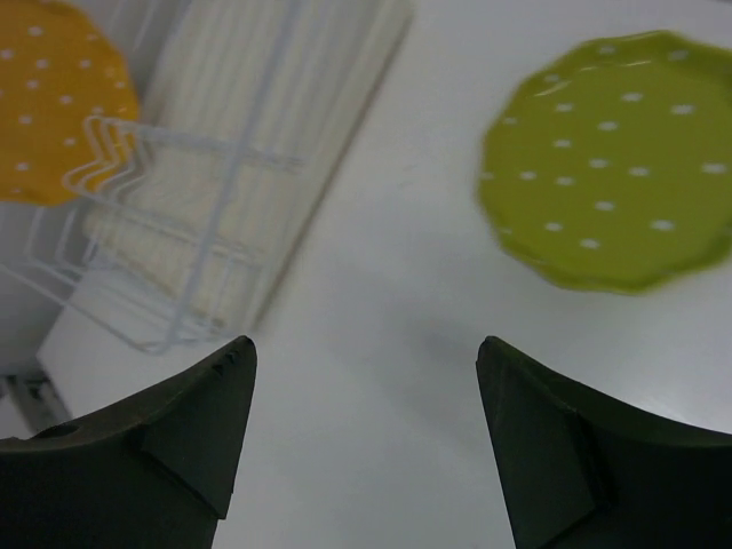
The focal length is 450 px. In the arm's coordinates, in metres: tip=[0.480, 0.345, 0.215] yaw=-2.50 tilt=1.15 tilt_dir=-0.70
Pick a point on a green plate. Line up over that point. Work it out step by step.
Green plate: pixel (606, 160)
Spot straight below the gripper: (499, 373)
Offset right in the image ~ 0.093 m
Offset up in the image ~ 0.151 m
Image right, in the arm's axes = (cos(yaw), sin(yaw)) = (cos(-2.50), sin(-2.50)) = (-0.801, -0.598)
Image up, in the arm's axes = (-sin(yaw), cos(yaw)) = (0.598, -0.801)
Move = offset right * image right + offset up * image up = 0.093 * (-0.801, -0.598) + 0.151 * (0.598, -0.801) = (0.016, -0.177) m
Target = tip + move = (0.480, 0.345) + (0.016, -0.177) = (0.496, 0.168) m
Distance to move = sqrt(0.016**2 + (-0.177)**2) = 0.178 m
Lined up before the move (within 0.02 m)? 0.178 >= 0.02, so no
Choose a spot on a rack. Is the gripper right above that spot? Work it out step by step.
Rack: pixel (229, 149)
Spot straight below the gripper: (499, 373)
Offset right in the image ~ -0.267 m
Offset up in the image ~ 0.248 m
Image right, in the arm's axes = (cos(yaw), sin(yaw)) = (cos(-2.50), sin(-2.50)) = (-0.801, -0.598)
Image up, in the arm's axes = (-sin(yaw), cos(yaw)) = (0.598, -0.801)
Move = offset right * image right + offset up * image up = -0.267 * (-0.801, -0.598) + 0.248 * (0.598, -0.801) = (0.362, -0.039) m
Target = tip + move = (0.480, 0.345) + (0.362, -0.039) = (0.842, 0.306) m
Distance to move = sqrt(0.362**2 + (-0.039)**2) = 0.364 m
Lined up (within 0.02 m)? 0.364 >= 0.02, so no
